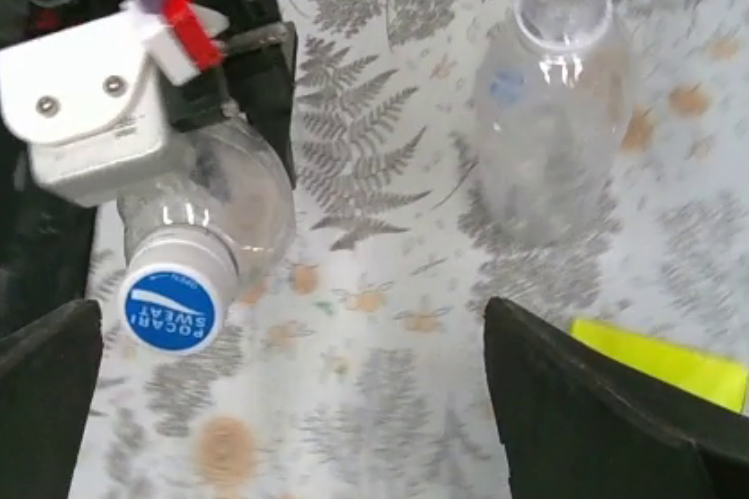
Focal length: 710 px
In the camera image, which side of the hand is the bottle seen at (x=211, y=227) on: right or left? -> left
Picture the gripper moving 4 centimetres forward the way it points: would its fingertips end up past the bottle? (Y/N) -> N
